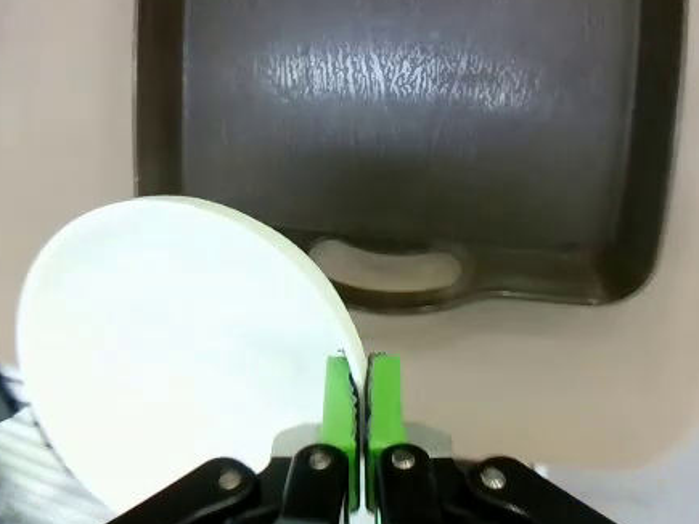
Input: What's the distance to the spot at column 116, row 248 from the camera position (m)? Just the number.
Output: 0.161
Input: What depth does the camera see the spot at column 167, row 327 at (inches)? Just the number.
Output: 7.0
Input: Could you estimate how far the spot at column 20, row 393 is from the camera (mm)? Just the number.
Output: 637
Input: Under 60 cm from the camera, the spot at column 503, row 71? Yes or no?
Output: Yes.
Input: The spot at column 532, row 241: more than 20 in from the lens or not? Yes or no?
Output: No.
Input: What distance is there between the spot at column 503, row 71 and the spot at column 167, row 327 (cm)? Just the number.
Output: 21.0
